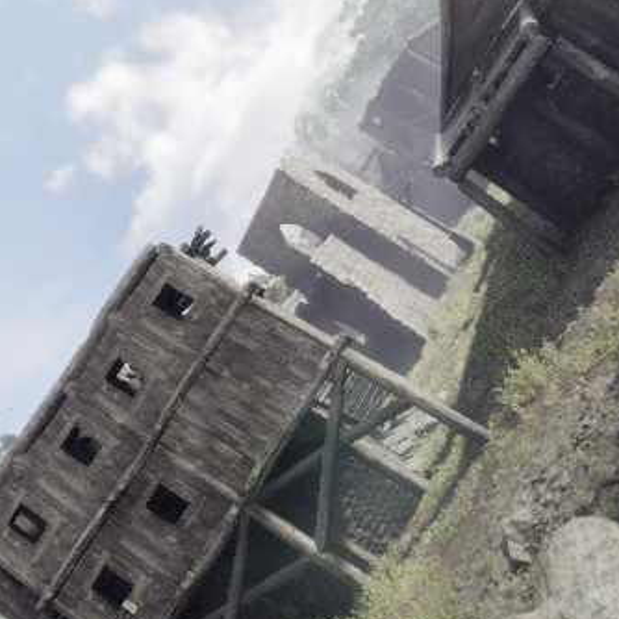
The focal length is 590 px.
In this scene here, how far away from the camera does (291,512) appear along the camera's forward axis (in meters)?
17.4

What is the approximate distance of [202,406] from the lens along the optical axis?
1567cm

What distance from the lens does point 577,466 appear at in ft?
35.0

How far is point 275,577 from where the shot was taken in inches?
605

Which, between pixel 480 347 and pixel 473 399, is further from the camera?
pixel 480 347

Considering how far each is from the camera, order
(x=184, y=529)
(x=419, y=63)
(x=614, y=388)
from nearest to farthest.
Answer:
(x=614, y=388), (x=184, y=529), (x=419, y=63)

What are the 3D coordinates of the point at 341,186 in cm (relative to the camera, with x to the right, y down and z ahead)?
(197, -762, 3606)

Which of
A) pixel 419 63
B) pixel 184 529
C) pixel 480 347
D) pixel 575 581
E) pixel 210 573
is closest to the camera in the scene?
pixel 575 581

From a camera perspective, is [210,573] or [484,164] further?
[484,164]

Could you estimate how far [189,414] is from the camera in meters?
15.7

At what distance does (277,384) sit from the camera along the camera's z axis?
51.6 ft

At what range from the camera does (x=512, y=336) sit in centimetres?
1676

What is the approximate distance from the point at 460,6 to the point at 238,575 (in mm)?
16749

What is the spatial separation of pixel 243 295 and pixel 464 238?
20.5 m

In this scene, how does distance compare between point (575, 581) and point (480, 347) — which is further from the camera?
point (480, 347)

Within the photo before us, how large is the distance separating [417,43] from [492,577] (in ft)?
137

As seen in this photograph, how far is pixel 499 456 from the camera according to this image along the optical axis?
534 inches

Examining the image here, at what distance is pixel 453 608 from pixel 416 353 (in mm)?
18875

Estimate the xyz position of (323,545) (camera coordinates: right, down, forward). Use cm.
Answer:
(35, 593, 1520)

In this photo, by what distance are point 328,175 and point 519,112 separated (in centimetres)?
1891

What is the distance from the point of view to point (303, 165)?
35021mm

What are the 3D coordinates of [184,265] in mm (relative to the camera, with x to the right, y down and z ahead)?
(-3390, -1212, 16012)

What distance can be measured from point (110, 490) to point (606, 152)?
1678cm
